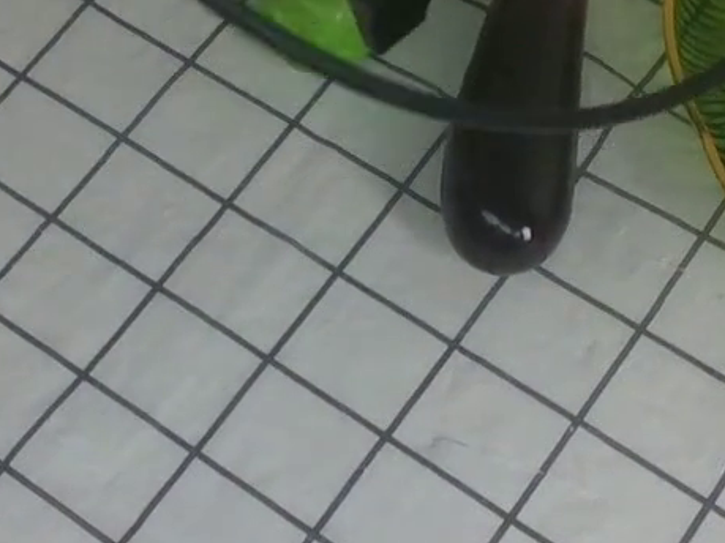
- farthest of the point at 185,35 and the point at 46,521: point at 185,35
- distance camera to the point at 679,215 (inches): 19.5
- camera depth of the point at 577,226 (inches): 19.5
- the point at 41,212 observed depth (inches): 20.0
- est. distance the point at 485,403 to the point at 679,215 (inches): 3.8
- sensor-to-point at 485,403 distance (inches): 18.4
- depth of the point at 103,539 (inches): 17.7
